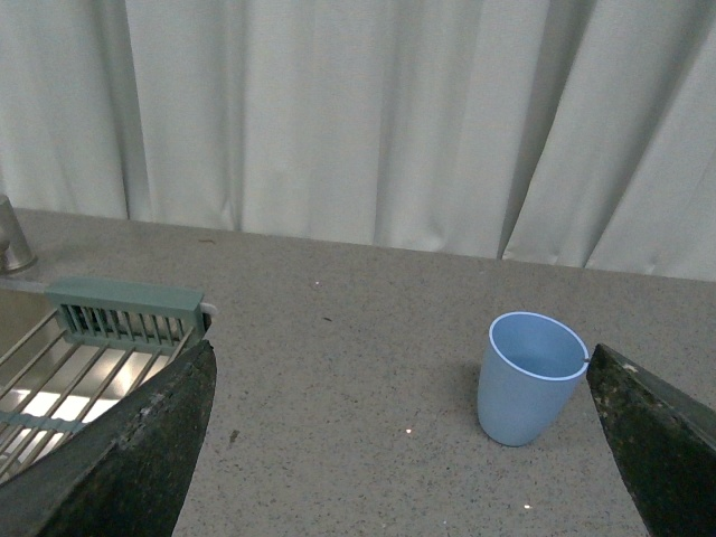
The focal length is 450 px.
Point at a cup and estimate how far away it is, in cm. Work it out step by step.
Location: (535, 363)
Opposite edges: (517, 446), (545, 317)
Apparent size = √((545 − 517)² + (446 − 317)²) = 132 px
Real size ≈ 11.6 cm
Depth = focal length × real size / apparent size = 450 × 11.6 / 132 = 39.5 cm
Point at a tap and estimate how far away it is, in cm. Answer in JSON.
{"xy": [18, 257], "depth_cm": 57.9}
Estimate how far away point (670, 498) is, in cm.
7.7
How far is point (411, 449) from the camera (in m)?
0.39
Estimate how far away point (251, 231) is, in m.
0.69
